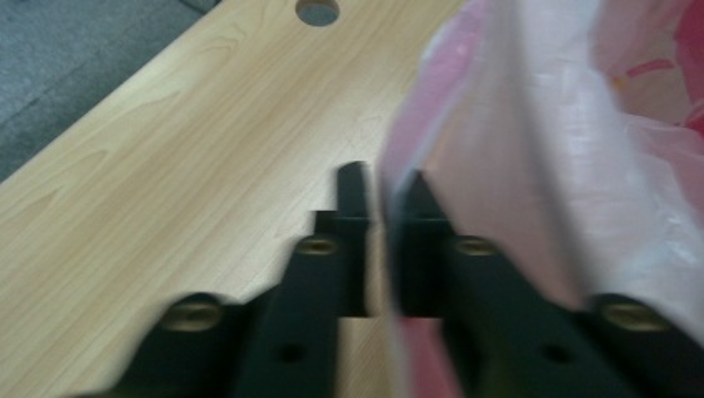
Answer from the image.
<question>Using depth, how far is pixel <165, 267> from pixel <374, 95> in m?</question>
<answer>0.249 m</answer>
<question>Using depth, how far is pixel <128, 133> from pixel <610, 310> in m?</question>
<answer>0.370 m</answer>
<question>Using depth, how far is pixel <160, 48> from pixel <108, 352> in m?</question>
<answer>1.060 m</answer>
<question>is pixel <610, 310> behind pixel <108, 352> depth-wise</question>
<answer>no</answer>
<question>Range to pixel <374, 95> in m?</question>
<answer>0.367 m</answer>
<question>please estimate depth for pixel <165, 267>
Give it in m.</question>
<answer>0.291 m</answer>
